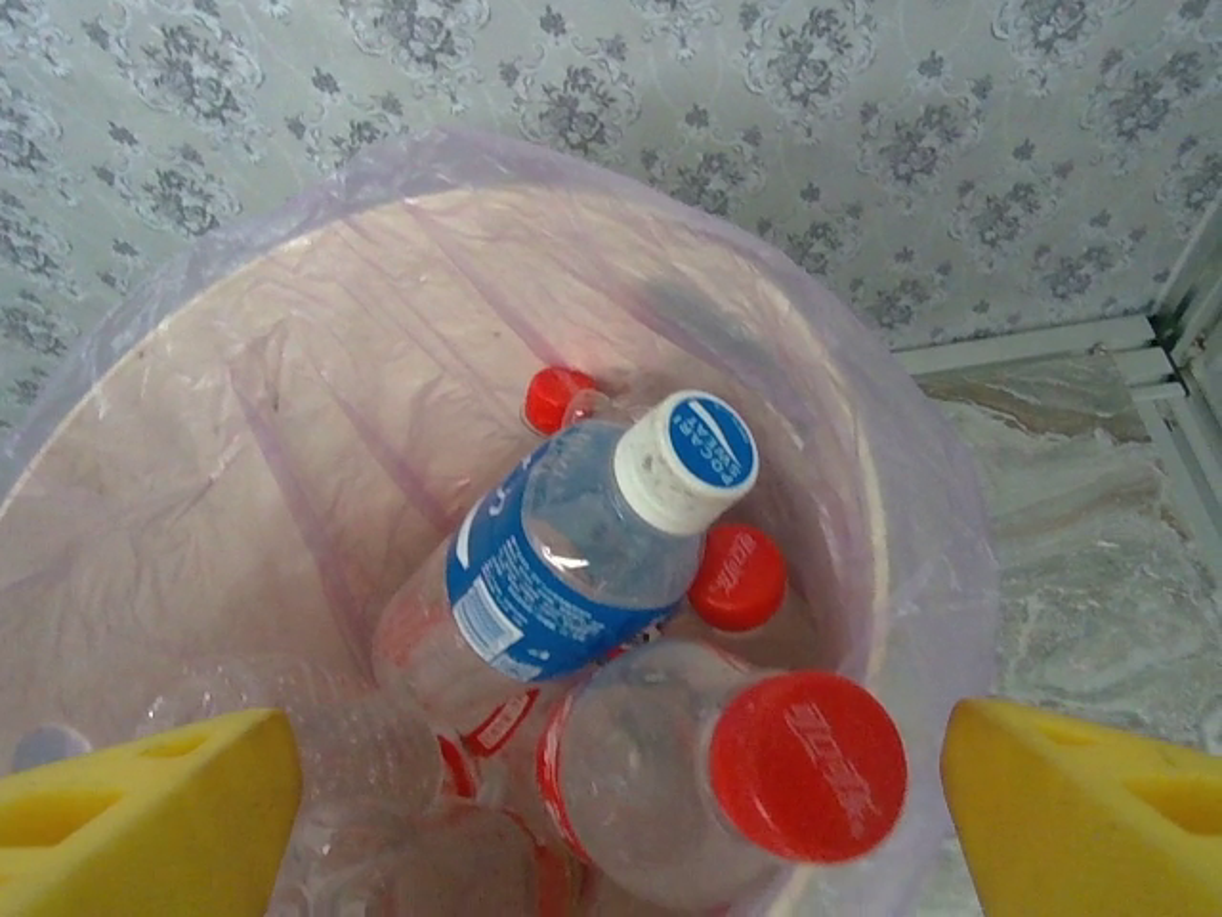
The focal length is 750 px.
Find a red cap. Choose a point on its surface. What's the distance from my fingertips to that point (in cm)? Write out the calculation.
Where the fingertips would meet: pixel (622, 741), depth ≈ 9.3 cm
Red cap: pixel (808, 765), depth ≈ 12.4 cm
Ahead = object depth - fingertip depth = 12.4 - 9.3 = 3.1 cm
Right of the fingertips ≈ 3.2 cm
Down from the fingertips ≈ 1.6 cm
Total distance = √(ahead² + right² + down²) = √(3.1² + 3.2² + 1.6²) = 4.7 cm
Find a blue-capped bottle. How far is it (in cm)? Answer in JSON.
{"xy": [569, 558], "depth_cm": 19.2}
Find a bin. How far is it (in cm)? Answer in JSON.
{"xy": [239, 463], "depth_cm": 29.6}
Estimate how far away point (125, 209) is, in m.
0.420
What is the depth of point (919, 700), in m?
0.154
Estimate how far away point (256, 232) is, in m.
0.256
